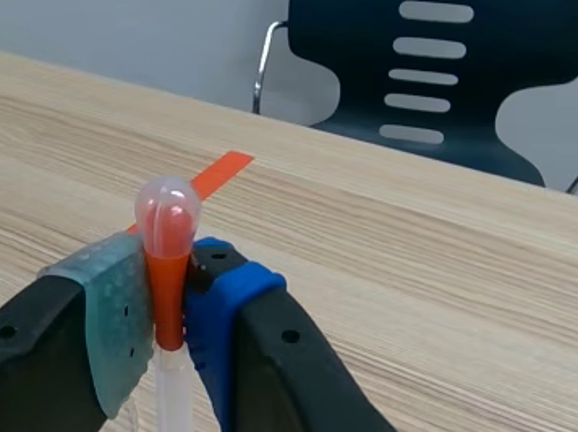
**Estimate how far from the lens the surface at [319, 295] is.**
0.318 metres.

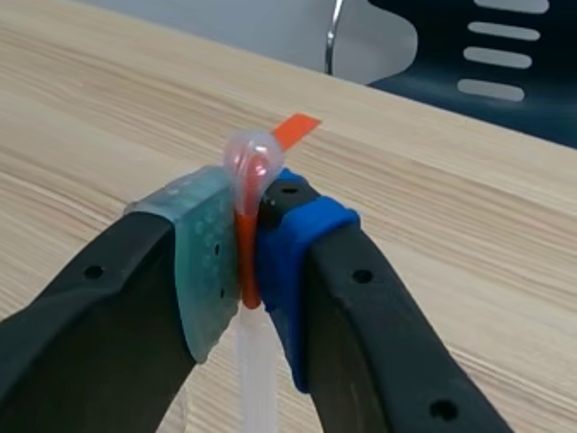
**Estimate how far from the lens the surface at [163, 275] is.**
0.098 metres.

